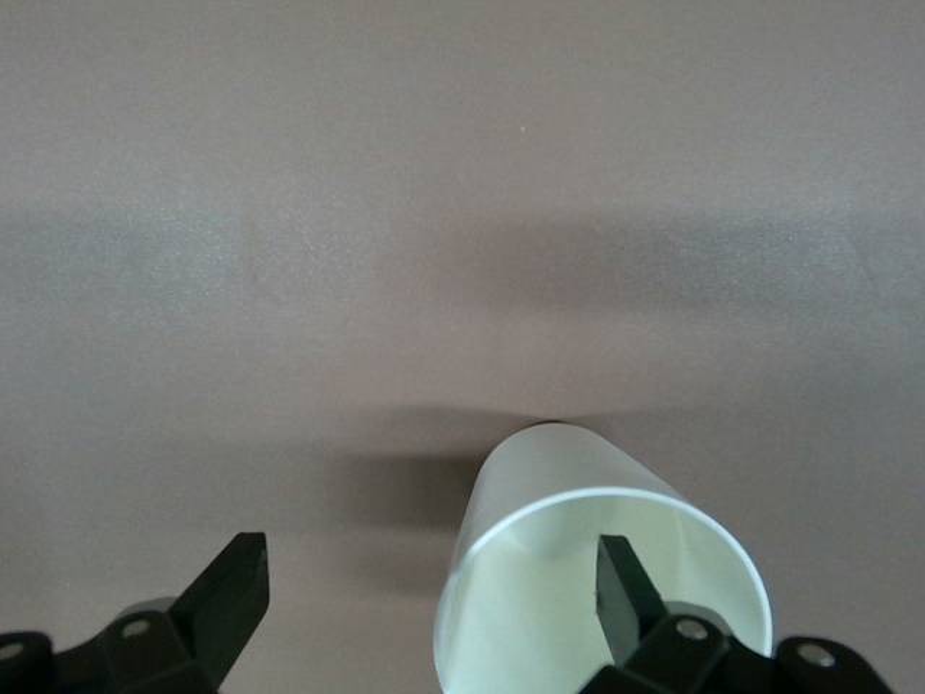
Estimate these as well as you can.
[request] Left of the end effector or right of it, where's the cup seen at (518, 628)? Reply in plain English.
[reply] To bring the tool in line with the cup seen at (518, 628), nudge it right.
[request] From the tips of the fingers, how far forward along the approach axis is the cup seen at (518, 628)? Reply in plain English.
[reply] Depth-wise, along the approach, the cup seen at (518, 628) lies in front of the fingers by 0.3 inches.
